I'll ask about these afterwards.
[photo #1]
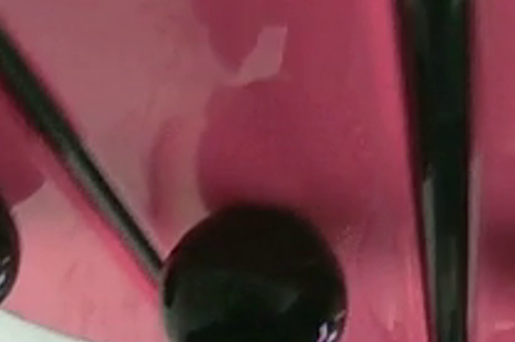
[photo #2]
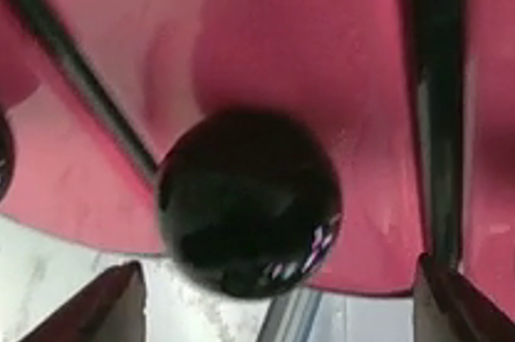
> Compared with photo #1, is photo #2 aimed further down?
yes
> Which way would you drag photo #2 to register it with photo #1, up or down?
down
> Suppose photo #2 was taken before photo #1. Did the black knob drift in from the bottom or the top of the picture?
the top
